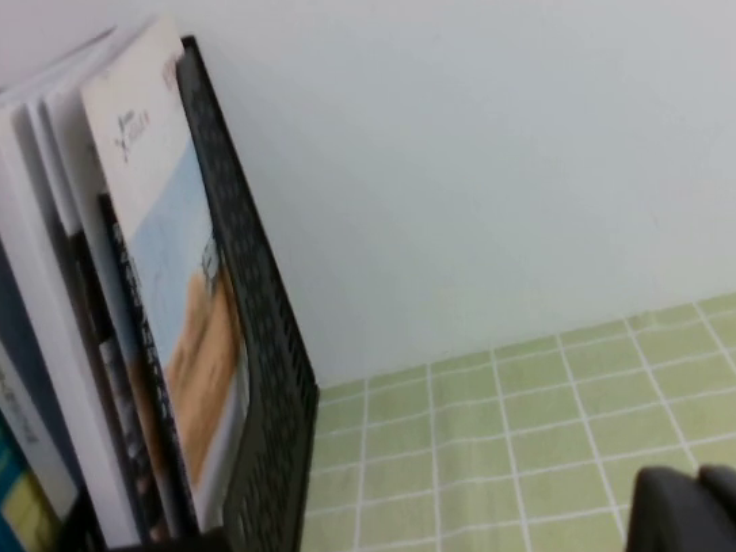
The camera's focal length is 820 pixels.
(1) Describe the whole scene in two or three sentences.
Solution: Several brochures or thin books stand upright in a dark, perforated holder on the left. The surface beneath is pale green with a grid of white lines, and a plain whitish wall fills the background. A dark, blurry shape pokes into the bottom right corner.
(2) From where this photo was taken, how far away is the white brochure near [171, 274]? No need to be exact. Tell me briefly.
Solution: Approximately 36 centimetres.
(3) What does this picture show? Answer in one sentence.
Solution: It shows a dark holder filled with upright brochures or booklets, on a light green surface with a white grid in front of a pale wall.
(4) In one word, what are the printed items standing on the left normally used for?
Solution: Reading
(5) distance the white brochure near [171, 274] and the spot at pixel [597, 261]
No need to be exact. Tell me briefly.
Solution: Roughly 31 centimetres.
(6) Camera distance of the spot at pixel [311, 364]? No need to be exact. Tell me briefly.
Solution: Close to 59 centimetres.
